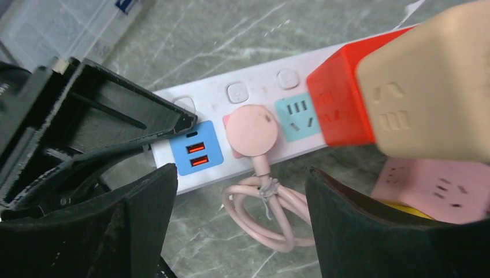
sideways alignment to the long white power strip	right 20 mm
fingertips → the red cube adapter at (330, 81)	78 mm
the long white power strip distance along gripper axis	76 mm
